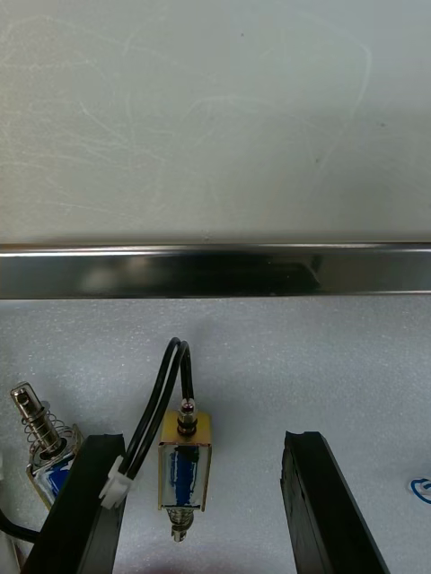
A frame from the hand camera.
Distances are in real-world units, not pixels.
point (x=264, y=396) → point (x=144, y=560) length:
90 millimetres
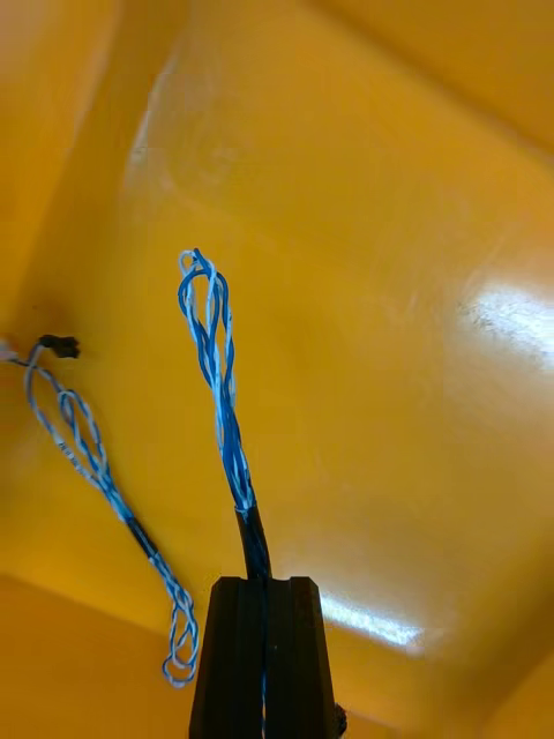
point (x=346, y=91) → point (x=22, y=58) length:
110 millimetres
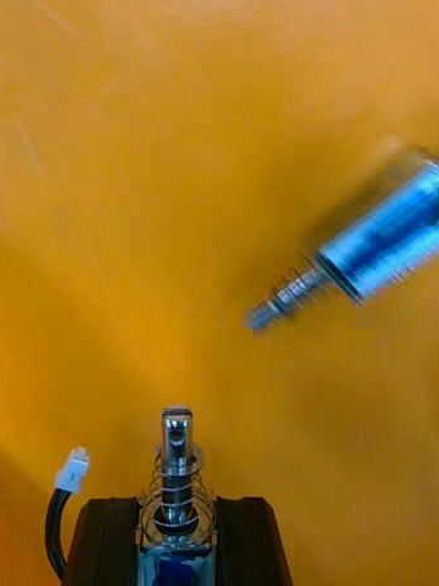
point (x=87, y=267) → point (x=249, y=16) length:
67 millimetres
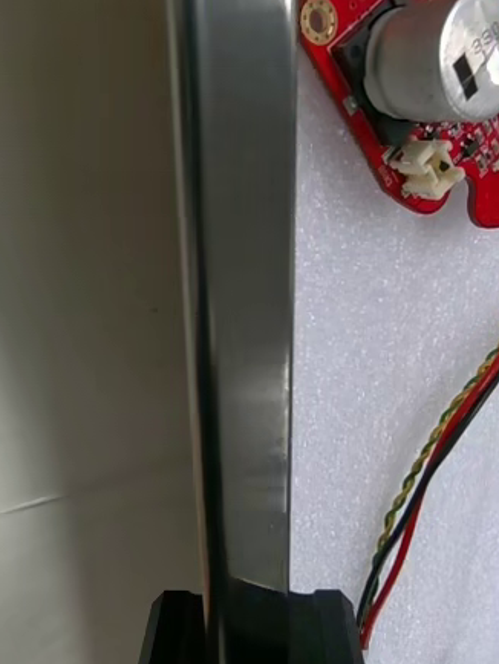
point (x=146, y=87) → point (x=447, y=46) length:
57 millimetres
